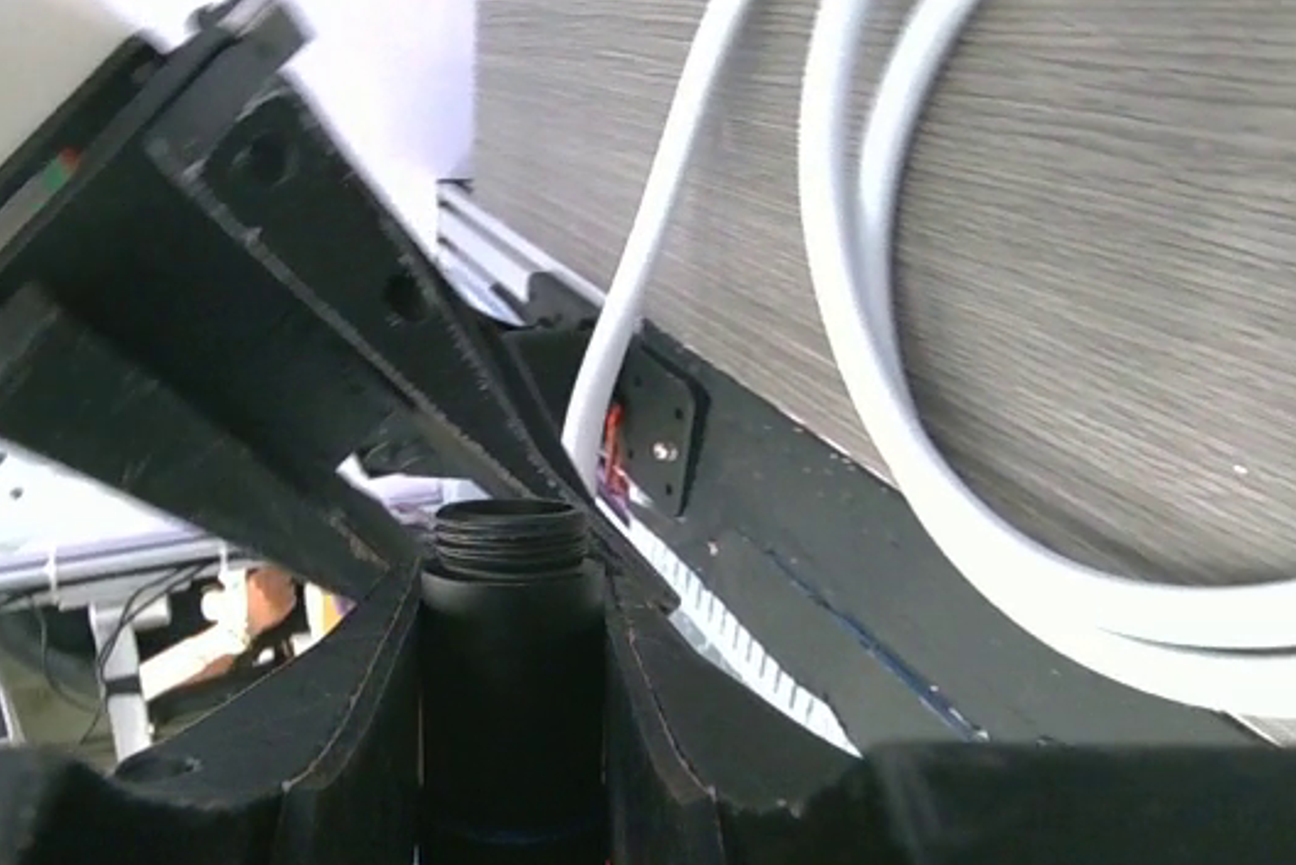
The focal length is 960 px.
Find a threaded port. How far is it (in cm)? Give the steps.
Position in the image: (491, 537)
Edge pixels: (434, 539), (589, 539)
Size in pixels = 589 − 434 = 155 px
True size ≈ 2.1 cm
Depth = focal length × true size ÷ size in pixels = 960 × 2.1 ÷ 155 = 13.0 cm
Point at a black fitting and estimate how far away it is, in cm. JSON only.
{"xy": [513, 638], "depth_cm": 12.3}
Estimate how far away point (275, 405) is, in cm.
18.3
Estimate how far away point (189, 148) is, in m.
0.132
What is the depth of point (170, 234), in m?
0.147
